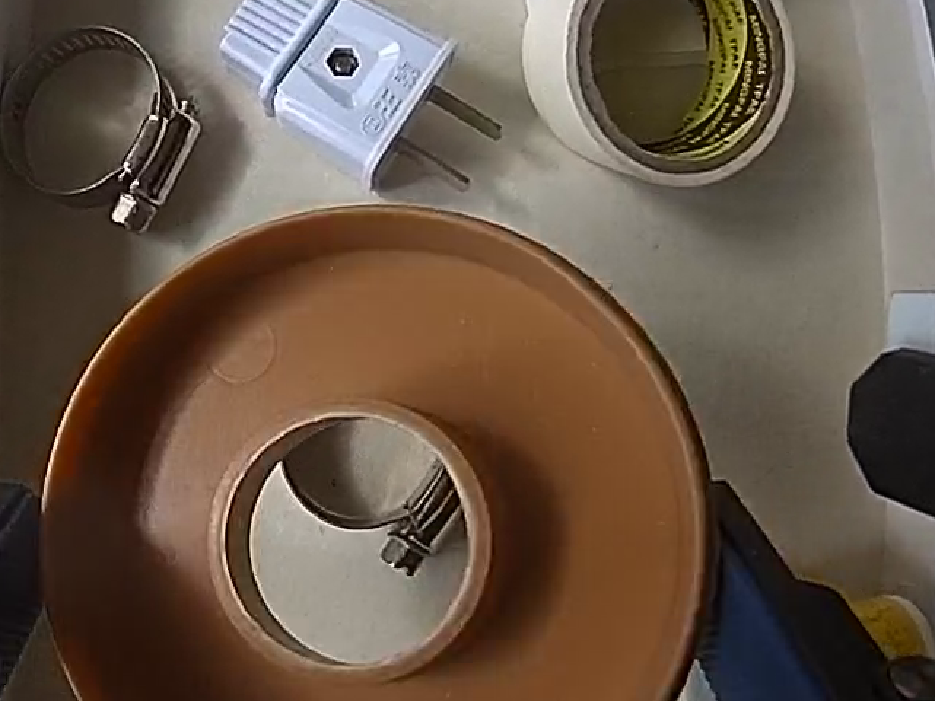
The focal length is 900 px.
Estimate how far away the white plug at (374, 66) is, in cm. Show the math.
Actual span ≈ 3.0 cm
Endpoints: (317, 144), (408, 21)
Apparent span = √((408 − 317)² + (144 − 21)²) = 153 px
Distance from the camera = focal length × actual span ÷ apparent span = 900 × 3.0 ÷ 153 = 17.6 cm
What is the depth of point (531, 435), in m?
0.11
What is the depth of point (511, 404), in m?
0.11
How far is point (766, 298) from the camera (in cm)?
18.7
